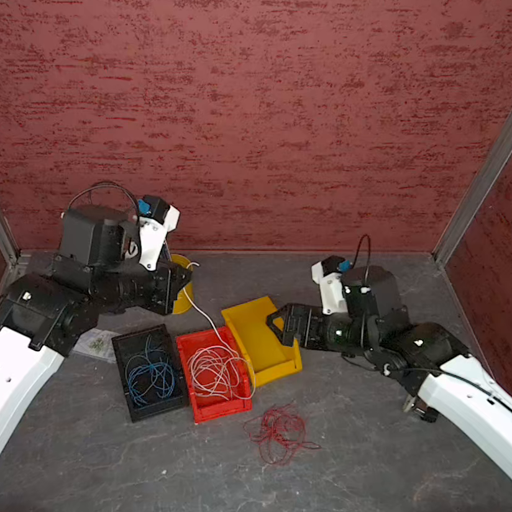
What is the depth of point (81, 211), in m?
0.485
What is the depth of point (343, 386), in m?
0.984
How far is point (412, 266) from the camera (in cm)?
121.6
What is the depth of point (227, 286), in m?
1.161
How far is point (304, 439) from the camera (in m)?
0.898
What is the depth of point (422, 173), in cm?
107.4
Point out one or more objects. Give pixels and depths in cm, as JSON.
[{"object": "blue cable", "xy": [156, 379], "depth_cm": 95.0}, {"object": "red cable tangle", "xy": [278, 433], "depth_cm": 91.5}, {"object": "black plastic bin", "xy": [151, 366], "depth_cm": 97.7}]
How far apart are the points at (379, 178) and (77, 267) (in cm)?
86.1
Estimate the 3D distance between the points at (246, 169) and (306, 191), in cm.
16.7
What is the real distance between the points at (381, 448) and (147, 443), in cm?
46.9
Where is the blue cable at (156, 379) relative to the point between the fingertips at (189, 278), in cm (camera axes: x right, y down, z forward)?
-8.0, 20.5, 27.5
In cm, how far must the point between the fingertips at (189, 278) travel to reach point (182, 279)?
1.4
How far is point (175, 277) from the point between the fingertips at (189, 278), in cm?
10.2
